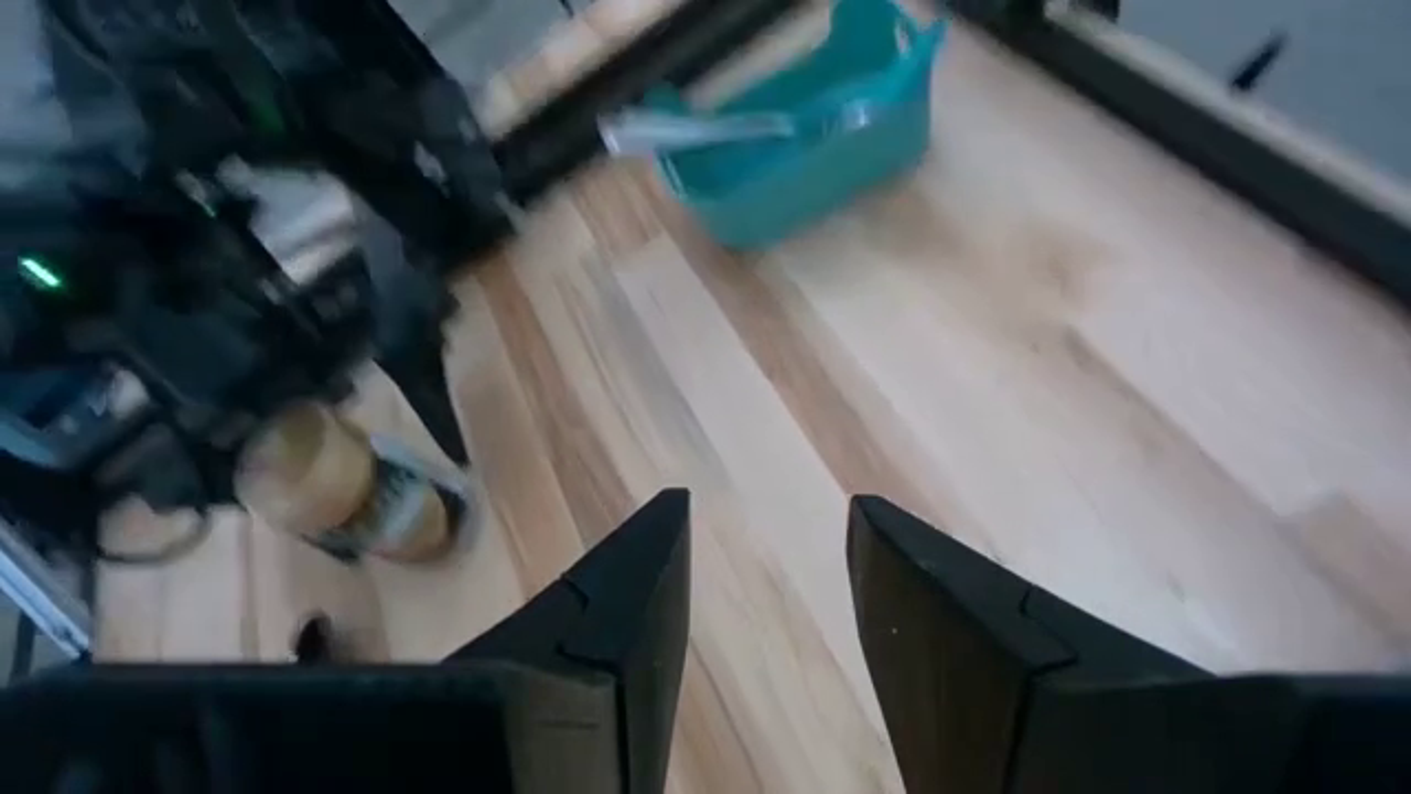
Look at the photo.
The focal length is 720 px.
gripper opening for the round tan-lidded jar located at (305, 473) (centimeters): 6.3
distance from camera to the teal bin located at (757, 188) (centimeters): 38.5
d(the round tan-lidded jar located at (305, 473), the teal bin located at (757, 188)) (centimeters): 27.5
